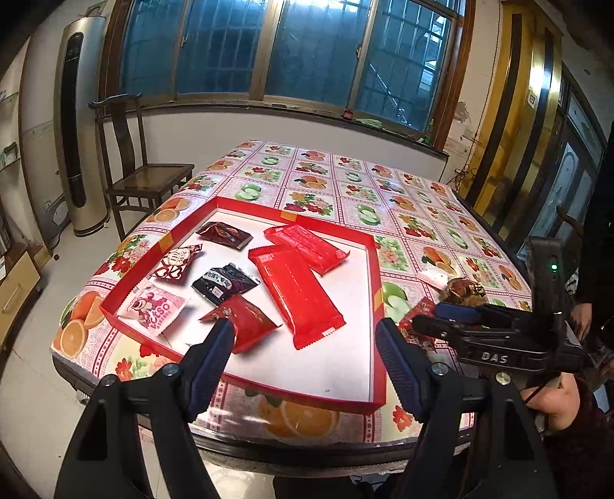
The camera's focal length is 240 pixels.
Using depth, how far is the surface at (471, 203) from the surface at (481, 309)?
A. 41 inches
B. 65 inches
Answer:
B
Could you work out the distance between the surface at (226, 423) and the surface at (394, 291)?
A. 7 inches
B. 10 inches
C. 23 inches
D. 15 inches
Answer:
B
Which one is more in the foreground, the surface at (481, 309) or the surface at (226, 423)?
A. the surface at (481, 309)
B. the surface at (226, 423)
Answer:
B
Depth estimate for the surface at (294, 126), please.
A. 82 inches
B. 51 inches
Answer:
B
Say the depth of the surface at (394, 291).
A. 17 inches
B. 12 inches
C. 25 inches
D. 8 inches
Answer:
B
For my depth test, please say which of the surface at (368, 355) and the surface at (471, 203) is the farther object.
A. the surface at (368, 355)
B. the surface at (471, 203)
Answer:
B
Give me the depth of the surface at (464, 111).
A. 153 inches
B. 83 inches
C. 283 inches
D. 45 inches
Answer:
D
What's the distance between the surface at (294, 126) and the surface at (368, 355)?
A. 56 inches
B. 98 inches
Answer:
A
